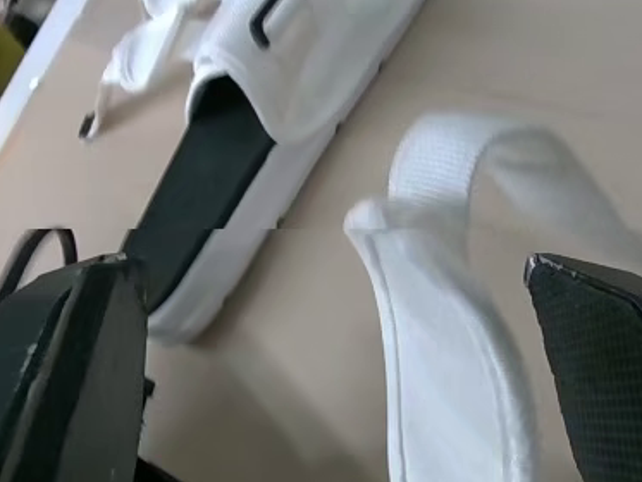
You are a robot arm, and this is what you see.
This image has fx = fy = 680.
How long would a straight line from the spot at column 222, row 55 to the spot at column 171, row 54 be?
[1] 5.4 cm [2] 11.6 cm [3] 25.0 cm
[2] 11.6 cm
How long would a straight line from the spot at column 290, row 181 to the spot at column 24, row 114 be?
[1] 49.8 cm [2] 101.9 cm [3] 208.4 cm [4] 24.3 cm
[1] 49.8 cm
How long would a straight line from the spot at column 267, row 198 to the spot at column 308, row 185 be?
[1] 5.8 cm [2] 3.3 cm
[2] 3.3 cm
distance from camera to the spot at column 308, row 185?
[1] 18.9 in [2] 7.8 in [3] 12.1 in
[3] 12.1 in
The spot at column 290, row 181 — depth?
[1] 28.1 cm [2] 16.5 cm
[1] 28.1 cm
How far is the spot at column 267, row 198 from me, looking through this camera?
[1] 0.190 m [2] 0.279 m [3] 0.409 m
[2] 0.279 m
